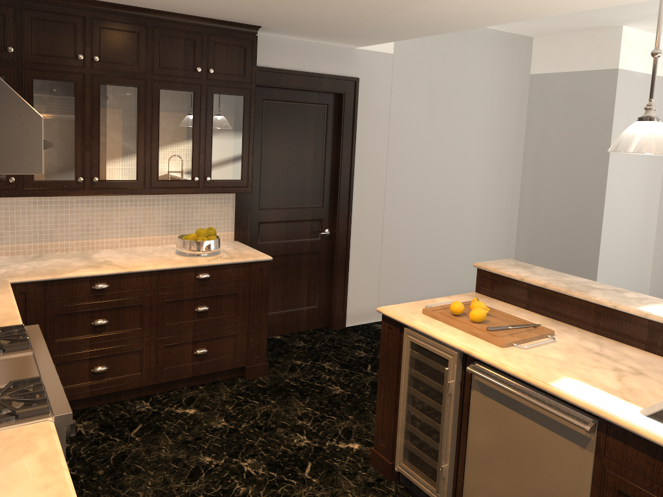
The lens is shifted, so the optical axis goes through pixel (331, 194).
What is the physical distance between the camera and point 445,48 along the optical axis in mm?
5695

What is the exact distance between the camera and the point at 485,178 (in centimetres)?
623

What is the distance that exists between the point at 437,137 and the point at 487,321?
3.16 m

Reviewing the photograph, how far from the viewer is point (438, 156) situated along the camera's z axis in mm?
5816

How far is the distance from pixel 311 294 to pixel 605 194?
3.10 metres

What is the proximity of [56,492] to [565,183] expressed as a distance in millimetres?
5700

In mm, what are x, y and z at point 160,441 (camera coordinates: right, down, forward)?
(-991, 1436, 3319)

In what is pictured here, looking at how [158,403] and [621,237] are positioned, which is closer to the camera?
[158,403]

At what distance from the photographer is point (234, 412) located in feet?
12.1

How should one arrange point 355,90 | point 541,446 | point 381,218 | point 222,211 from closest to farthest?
point 541,446
point 222,211
point 355,90
point 381,218

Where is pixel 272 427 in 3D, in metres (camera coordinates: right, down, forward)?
(-0.36, 1.44, 3.54)

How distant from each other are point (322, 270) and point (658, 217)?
3843 mm

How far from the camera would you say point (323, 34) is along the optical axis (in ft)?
14.7

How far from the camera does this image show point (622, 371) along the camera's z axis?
2380 mm

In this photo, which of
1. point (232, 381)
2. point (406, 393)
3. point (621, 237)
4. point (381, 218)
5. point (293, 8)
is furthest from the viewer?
point (621, 237)

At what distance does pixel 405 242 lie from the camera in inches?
225

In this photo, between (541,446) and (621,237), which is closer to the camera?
(541,446)

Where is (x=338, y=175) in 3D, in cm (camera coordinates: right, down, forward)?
(7, -17, 518)

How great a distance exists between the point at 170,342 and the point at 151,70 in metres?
1.84

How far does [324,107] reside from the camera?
512cm

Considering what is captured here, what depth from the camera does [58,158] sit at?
363 cm

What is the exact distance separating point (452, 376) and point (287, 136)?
9.31 feet

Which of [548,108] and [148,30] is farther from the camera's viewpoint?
[548,108]
